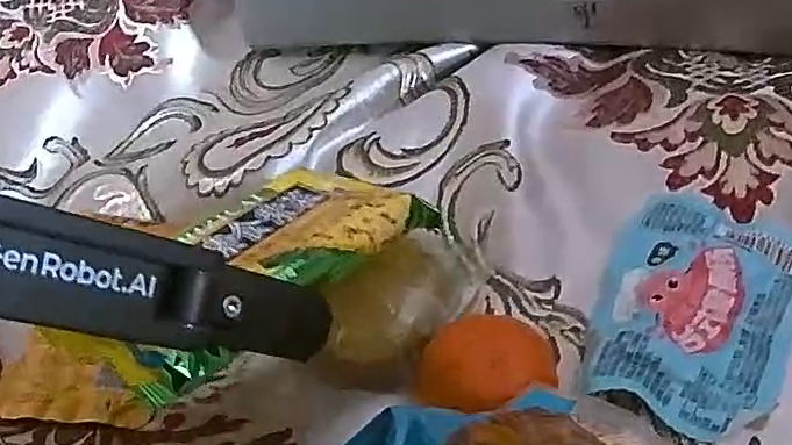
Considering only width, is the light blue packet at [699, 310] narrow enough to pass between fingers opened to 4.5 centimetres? No
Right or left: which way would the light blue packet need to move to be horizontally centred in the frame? Left
